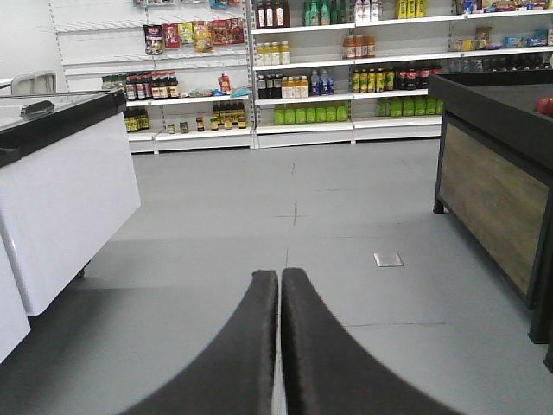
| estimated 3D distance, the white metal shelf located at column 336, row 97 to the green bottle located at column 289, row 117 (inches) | 18.7 |
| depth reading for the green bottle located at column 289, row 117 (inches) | 159.1 |
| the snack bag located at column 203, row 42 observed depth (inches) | 157.9 |
